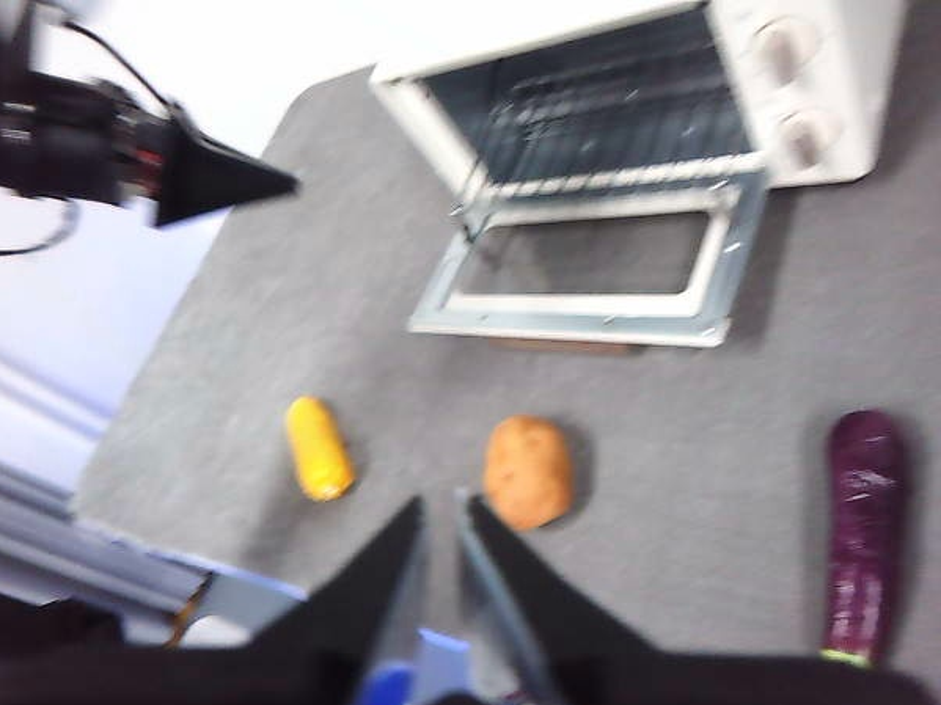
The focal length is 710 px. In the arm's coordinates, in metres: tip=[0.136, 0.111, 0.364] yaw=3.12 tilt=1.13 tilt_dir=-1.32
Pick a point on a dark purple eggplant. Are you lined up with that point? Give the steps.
Dark purple eggplant: pixel (861, 525)
Where the gripper would land if lowered vertically: below the picture
Gap right in the picture ≈ 0.085 m
Gap up in the picture ≈ 0.117 m
Picture right, in the arm's axes = (cos(yaw), sin(yaw)) = (cos(3.12), sin(3.12)) = (-1.000, 0.022)
Picture up, in the arm's axes = (-sin(yaw), cos(yaw)) = (-0.022, -1.000)
Move = gap right × picture right + gap up × picture up = 0.085 × (-1.000, 0.022) + 0.117 × (-0.022, -1.000) = (-0.088, -0.115) m
New position = tip + move = (0.136, 0.111) + (-0.088, -0.115) = (0.048, -0.004) m
Distance to move = √((-0.088)² + (-0.115)²) = 0.145 m
Lined up (within 0.02 m)? 0.145 ≥ 0.02, so no
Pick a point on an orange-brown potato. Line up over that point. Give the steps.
Orange-brown potato: pixel (528, 471)
Where the gripper would land if lowered vertically: below the picture
Gap right in the picture ≈ -0.100 m
Gap up in the picture ≈ 0.199 m
Picture right, in the arm's axes = (cos(yaw), sin(yaw)) = (cos(3.12), sin(3.12)) = (-1.000, 0.022)
Picture up, in the arm's axes = (-sin(yaw), cos(yaw)) = (-0.022, -1.000)
Move = gap right × picture right + gap up × picture up = -0.100 × (-1.000, 0.022) + 0.199 × (-0.022, -1.000) = (0.096, -0.201) m
New position = tip + move = (0.136, 0.111) + (0.096, -0.201) = (0.232, -0.090) m
Distance to move = √(0.096² + (-0.201)²) = 0.223 m
Already lined up (within 0.02 m)? 0.223 ≥ 0.02, so no
